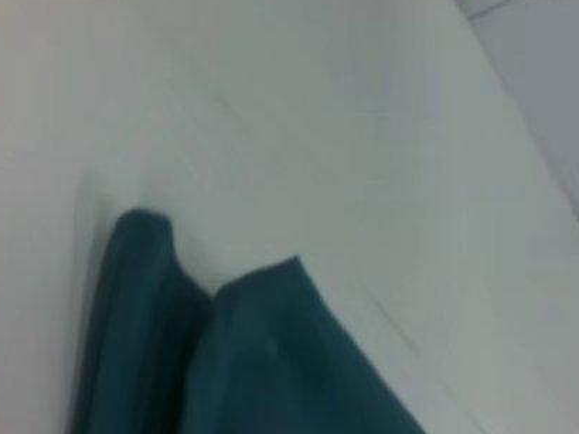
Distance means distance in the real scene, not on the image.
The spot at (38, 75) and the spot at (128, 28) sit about 64 millimetres from each other.
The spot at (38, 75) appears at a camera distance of 250 millimetres.
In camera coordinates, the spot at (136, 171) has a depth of 277 millimetres.
